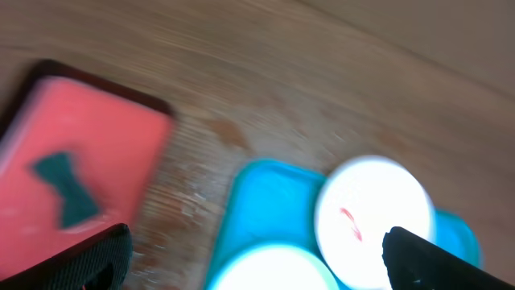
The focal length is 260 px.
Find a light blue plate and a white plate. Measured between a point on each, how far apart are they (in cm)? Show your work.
Light blue plate: pixel (276, 188), depth: about 38.1 cm
White plate: pixel (374, 200), depth: about 40.1 cm
Offset across the image: about 15.4 cm
Depth offset = 40.1 - 38.1 = 2.0 cm
Straight-line distance = sqrt(offset across the image^2 + depth offset^2) = sqrt(15.4^2 + 2.0^2) = 15.5 cm
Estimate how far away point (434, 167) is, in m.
0.457
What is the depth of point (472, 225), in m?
0.451
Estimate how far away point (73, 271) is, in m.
0.066
